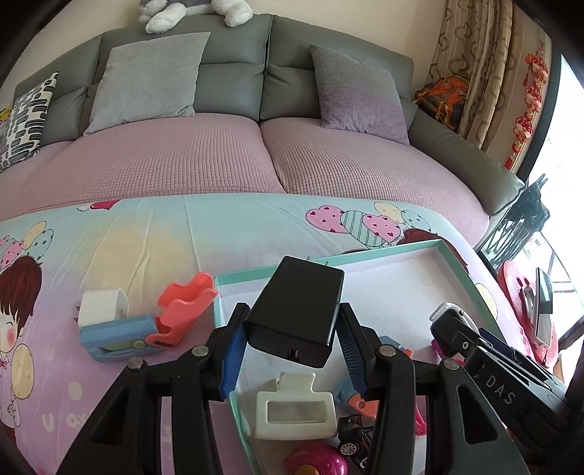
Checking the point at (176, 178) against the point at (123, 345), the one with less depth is the point at (123, 345).
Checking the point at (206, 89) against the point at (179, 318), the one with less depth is the point at (179, 318).
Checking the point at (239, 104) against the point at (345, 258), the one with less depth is the point at (345, 258).
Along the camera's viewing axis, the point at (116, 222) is 22cm out.
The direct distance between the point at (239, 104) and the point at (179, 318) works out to 80cm.
